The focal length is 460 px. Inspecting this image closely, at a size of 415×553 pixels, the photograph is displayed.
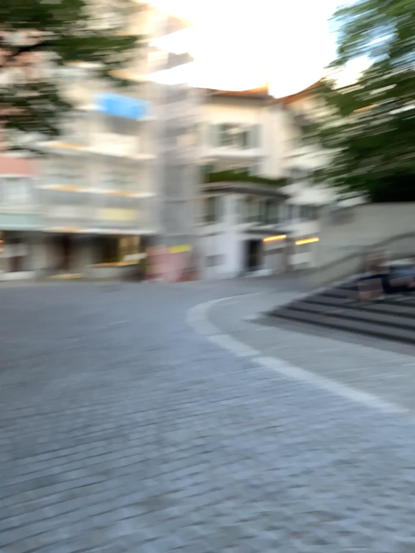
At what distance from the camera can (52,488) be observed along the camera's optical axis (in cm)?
283

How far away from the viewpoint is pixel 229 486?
2934 millimetres

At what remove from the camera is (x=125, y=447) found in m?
3.47

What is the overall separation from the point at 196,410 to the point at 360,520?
1988 millimetres

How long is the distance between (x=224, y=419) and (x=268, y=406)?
60 cm

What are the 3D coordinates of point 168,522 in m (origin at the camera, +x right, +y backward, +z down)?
(-0.20, -2.49, 1.36)

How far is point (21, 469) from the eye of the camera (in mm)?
3090

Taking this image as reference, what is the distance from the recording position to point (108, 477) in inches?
118

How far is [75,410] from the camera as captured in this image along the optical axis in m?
4.24

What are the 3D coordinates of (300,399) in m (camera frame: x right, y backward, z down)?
(0.97, -4.81, 1.34)

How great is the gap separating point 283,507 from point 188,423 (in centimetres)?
146

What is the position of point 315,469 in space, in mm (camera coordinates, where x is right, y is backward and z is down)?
(764, -3248, 1391)

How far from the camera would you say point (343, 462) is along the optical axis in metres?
3.38

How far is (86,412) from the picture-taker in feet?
13.8

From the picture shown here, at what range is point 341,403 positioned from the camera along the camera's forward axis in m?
4.77
